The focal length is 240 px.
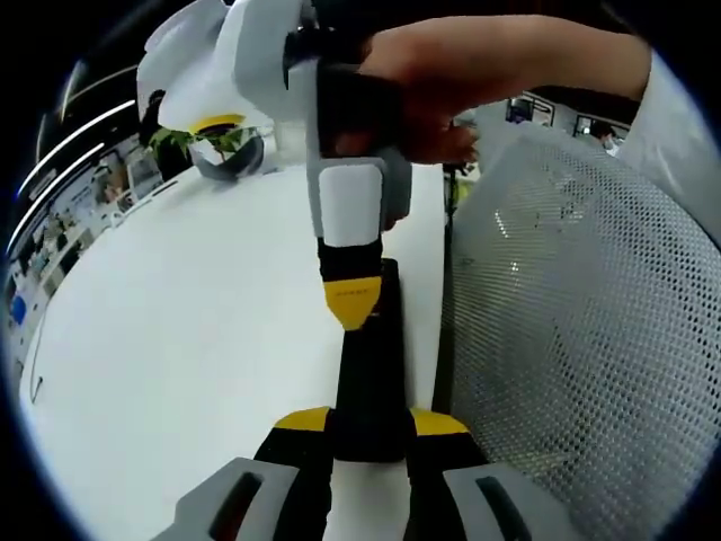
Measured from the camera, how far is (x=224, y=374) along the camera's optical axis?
138 mm

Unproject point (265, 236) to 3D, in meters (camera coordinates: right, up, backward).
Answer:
(-0.130, 0.064, -0.261)

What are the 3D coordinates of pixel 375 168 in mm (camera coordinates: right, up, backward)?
(1, 35, -63)

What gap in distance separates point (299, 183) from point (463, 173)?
866 millimetres

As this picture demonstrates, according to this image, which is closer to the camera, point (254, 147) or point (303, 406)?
point (303, 406)

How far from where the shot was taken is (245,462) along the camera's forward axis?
0.150ft

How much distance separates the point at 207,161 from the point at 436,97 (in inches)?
20.44

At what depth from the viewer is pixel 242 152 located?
449 mm

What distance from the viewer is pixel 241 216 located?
0.304m

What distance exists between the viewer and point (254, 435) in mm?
110

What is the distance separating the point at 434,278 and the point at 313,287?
103 mm

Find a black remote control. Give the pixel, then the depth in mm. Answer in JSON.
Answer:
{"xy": [368, 378], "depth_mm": 124}

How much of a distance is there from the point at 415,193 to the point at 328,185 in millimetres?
305

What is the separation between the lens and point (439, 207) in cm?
30.1

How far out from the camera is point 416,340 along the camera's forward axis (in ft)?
0.517

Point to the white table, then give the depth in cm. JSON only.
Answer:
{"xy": [180, 338], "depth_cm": 15.6}

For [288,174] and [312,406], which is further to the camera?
[288,174]

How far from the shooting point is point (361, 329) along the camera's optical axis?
147 millimetres

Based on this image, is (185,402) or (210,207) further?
(210,207)
